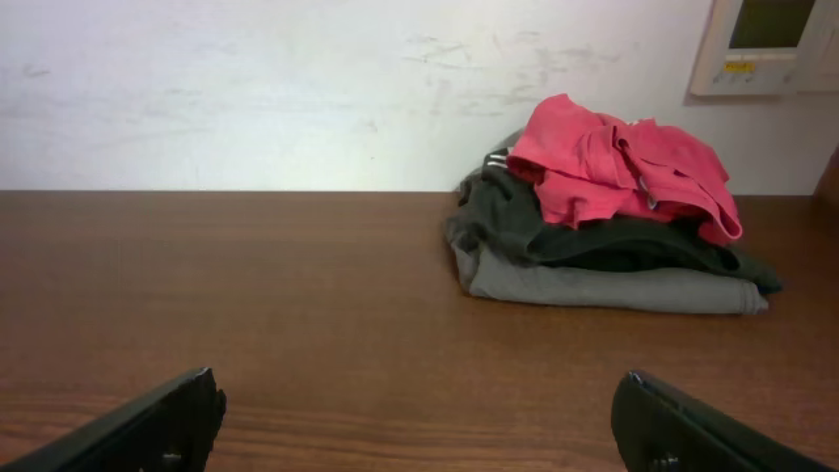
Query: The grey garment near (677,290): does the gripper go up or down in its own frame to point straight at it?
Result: In the gripper's own frame, pointing straight at the grey garment near (677,290) requires the gripper to move down.
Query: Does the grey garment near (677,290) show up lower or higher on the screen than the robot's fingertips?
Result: The grey garment near (677,290) is higher in the shot.
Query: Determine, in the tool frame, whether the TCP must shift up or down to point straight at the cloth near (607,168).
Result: To aim directly at the cloth near (607,168), the end effector must shift, in its own frame, down.
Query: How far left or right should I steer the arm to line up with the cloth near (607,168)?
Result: The horizontal offset in the image from the tool tip to the cloth near (607,168) is 176 mm right.
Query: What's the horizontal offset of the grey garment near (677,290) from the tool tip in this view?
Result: I need to move sideways to line up with the grey garment near (677,290), and the move is 229 mm right.
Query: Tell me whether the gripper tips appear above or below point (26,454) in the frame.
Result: The gripper tips appear above point (26,454) in the frame.
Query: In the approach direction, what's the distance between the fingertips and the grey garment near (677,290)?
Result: Along where the gripper points, the separation between its tips and the grey garment near (677,290) is 248 mm.
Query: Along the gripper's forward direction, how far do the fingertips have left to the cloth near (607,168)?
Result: The fingertips would draw even with the cloth near (607,168) after a forward move of 312 mm.
